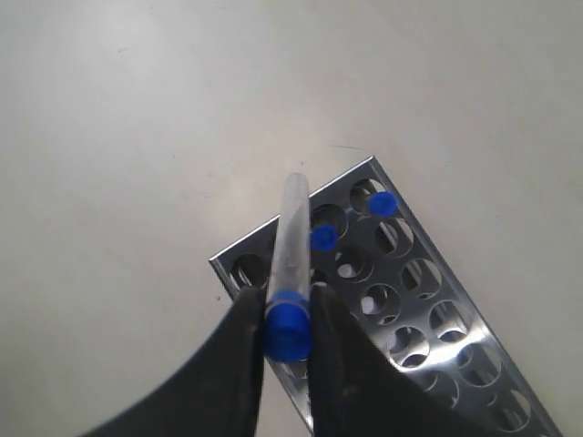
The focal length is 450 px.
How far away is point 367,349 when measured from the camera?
0.086 metres

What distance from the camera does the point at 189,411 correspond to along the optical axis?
0.064 metres

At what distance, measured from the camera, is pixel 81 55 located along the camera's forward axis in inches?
13.84

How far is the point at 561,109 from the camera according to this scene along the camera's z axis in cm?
33.6

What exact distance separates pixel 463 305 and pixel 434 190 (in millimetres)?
111

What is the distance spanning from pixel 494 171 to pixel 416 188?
5.8cm

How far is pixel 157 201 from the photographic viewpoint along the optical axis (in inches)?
13.20

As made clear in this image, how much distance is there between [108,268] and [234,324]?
0.876ft

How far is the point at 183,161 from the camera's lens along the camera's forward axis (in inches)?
13.32

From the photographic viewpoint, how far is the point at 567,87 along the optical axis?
0.338 metres

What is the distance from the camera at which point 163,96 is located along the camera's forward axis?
1.132 ft

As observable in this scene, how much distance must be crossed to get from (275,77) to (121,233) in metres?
0.164

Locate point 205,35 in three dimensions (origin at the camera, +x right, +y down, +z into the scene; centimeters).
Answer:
(-6.6, -12.8, 35.1)

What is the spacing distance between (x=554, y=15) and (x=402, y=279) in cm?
25.1

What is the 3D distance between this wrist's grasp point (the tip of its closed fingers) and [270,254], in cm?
12.7

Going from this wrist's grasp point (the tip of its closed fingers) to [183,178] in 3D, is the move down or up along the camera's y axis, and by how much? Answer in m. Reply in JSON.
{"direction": "up", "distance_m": 0.048}

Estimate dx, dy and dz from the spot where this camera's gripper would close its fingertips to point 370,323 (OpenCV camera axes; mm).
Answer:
(43, 35, 122)

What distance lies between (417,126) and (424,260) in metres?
0.129

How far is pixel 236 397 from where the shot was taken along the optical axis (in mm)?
69

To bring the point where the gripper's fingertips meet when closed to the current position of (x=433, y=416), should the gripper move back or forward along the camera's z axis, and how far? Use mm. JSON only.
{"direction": "back", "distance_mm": 56}

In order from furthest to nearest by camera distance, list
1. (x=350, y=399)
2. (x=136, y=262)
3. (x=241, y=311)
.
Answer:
(x=136, y=262) → (x=241, y=311) → (x=350, y=399)

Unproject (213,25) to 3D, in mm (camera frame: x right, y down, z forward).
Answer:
(-60, -136, 352)

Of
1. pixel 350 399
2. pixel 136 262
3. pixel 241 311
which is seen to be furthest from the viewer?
pixel 136 262

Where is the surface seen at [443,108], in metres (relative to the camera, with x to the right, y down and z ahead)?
(0.114, -0.068, 0.339)

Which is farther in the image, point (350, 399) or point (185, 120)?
point (185, 120)

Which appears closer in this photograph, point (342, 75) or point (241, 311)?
point (241, 311)

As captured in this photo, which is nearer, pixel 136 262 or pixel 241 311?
pixel 241 311
